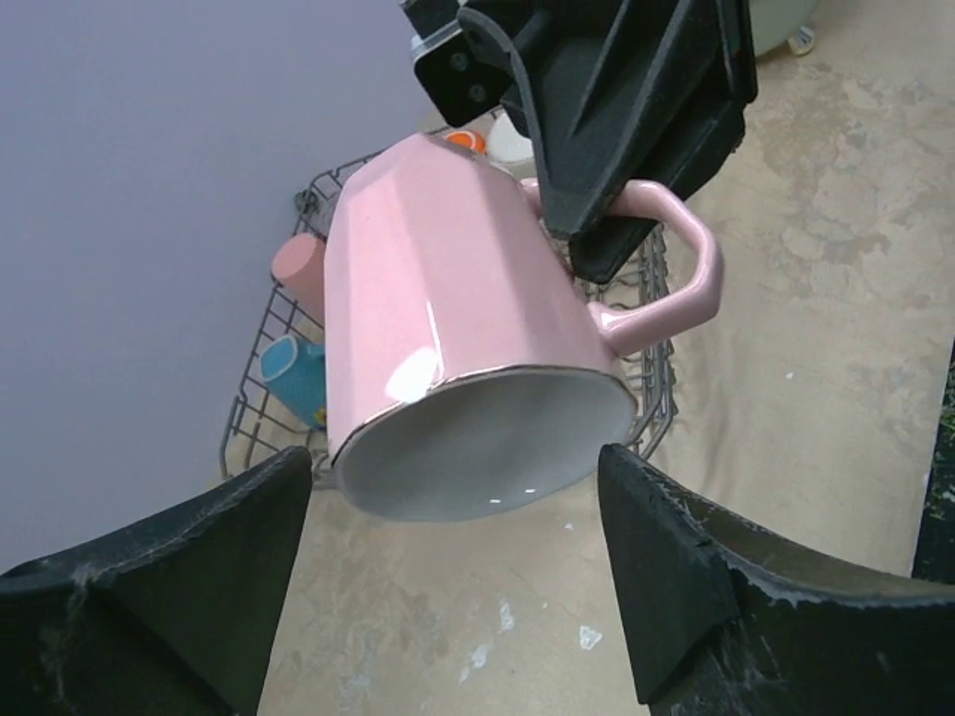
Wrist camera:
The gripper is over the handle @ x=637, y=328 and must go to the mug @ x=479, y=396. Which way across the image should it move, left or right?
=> left
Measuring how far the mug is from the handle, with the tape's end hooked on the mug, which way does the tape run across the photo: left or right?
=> right
